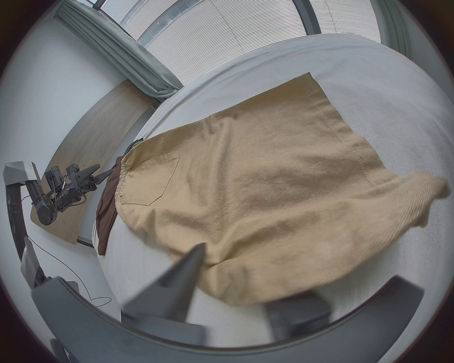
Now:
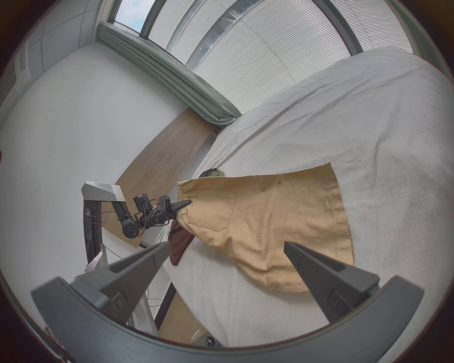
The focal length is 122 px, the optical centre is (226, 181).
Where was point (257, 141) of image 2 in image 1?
[186, 104]
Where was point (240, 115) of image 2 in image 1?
[181, 86]
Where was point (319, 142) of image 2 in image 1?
[245, 89]
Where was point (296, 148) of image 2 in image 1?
[219, 99]
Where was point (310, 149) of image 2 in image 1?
[233, 96]
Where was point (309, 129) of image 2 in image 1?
[238, 81]
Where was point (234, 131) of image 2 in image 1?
[171, 101]
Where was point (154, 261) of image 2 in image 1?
on the gripper
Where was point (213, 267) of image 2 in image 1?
[125, 249]
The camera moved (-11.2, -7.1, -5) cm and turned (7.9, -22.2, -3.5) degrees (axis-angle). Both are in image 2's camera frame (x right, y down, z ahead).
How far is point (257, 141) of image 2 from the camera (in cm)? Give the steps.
In image 1: (186, 104)
Lens distortion: too large to triangulate
Estimated depth ≈ 57.7 cm
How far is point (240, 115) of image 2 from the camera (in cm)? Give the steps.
In image 1: (181, 86)
Lens distortion: too large to triangulate
Estimated depth ≈ 128.4 cm
